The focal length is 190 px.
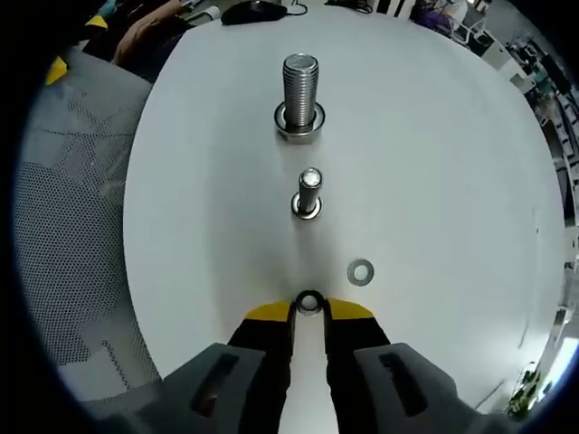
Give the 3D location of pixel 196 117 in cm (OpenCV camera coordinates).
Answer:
(-10.0, -9.4, 14.6)

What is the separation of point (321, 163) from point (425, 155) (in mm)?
102

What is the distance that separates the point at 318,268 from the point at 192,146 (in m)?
0.15

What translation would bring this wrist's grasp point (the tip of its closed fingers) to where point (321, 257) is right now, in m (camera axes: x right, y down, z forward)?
(0.003, -0.025, 0.003)

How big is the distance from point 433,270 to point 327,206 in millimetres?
110

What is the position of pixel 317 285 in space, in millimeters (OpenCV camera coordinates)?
(12, 50, 127)

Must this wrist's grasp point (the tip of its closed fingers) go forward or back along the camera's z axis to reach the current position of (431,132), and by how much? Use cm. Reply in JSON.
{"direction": "forward", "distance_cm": 2.1}

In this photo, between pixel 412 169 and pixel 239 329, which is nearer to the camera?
pixel 239 329

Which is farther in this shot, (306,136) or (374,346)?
(306,136)

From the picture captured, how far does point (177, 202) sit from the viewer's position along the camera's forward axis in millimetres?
134

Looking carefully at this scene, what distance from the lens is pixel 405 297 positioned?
12.6 cm

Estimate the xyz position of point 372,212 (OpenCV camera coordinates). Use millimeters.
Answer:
(53, -1, 135)

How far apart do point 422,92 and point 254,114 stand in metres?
0.20

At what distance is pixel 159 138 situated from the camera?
0.469 feet

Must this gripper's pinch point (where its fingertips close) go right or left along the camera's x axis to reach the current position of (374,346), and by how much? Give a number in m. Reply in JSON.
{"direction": "right", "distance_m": 0.019}

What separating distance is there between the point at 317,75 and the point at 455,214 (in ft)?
0.54

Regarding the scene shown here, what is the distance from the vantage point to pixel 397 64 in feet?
0.54

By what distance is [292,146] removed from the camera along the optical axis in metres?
0.14

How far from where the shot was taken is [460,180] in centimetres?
14.2

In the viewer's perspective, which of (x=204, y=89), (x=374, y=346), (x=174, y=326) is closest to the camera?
(x=374, y=346)

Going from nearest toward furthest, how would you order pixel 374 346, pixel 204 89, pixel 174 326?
1. pixel 374 346
2. pixel 174 326
3. pixel 204 89

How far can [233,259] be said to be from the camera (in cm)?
12.9

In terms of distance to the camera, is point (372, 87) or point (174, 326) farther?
point (372, 87)

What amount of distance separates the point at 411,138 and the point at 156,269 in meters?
0.26

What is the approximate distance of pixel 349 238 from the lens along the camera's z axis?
0.13 meters

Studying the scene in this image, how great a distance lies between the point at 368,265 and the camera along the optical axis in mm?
130

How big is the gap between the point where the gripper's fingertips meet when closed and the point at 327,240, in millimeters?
38
